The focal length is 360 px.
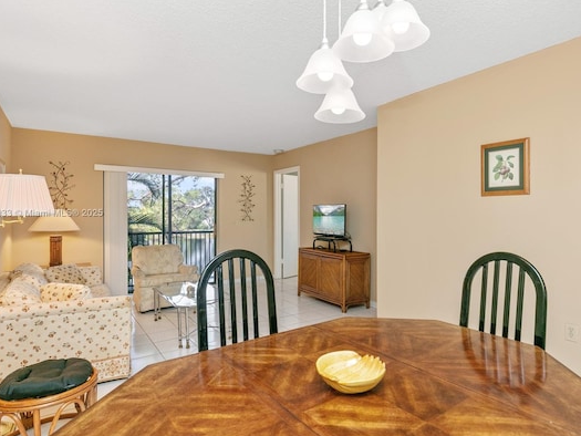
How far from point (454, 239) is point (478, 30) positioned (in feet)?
5.36

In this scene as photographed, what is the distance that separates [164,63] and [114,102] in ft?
4.35

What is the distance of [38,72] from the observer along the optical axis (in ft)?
9.95

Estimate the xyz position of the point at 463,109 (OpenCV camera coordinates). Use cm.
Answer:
(147, -93, 292)

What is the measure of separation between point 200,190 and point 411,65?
4924 mm

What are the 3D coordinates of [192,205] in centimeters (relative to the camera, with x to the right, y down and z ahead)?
(-183, -24, 683)

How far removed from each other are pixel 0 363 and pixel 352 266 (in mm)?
3534

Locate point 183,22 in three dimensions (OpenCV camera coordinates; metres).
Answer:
(-0.64, -1.17, 2.18)

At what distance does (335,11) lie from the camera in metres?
2.00

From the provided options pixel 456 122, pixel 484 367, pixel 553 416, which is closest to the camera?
pixel 553 416

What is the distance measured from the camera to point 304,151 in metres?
6.18

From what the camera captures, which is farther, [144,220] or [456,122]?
[144,220]

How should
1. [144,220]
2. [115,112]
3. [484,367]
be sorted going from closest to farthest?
1. [484,367]
2. [115,112]
3. [144,220]

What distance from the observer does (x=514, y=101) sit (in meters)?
2.59

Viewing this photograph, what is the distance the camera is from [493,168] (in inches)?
107

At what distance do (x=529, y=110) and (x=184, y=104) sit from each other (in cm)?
319

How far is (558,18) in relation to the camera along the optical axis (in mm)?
2003

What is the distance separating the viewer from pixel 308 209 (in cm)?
619

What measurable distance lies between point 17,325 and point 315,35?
2731 mm

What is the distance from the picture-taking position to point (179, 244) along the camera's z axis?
6.80 meters

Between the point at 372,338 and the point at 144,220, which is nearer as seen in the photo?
the point at 372,338

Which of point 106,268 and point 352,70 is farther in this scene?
point 106,268

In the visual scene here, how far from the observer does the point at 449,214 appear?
3.05 m
